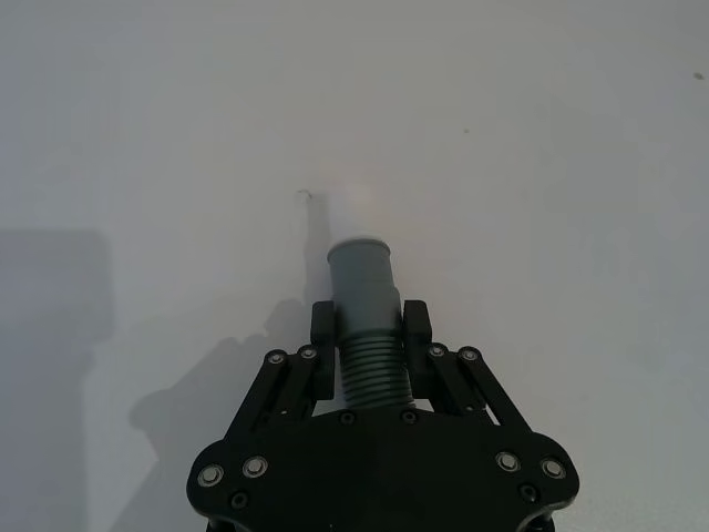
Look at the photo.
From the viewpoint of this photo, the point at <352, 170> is 21.2cm away.
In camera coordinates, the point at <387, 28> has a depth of 24.8cm.
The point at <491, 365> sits 19.0cm from the camera.
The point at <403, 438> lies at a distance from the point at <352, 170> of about 13.9cm.
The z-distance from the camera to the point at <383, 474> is 9.7cm.
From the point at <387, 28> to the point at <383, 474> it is 23.7cm.
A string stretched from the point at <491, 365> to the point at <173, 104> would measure 18.9cm.
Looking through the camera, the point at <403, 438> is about 10.6cm away.
